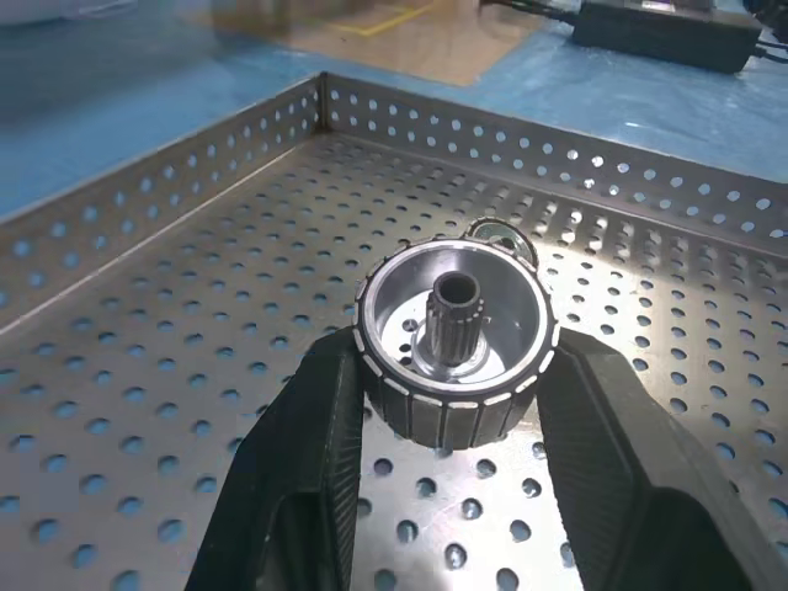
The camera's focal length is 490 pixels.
How long is the ridged roller near (457, 337) in actual size, in metres? Tell me briefly. I make the ridged roller near (457, 337) about 0.018 m.
Could you estimate how far the ridged roller near (457, 337) is from the camera, in metres? Tell me briefly. The camera is 0.085 m from the ridged roller near (457, 337).
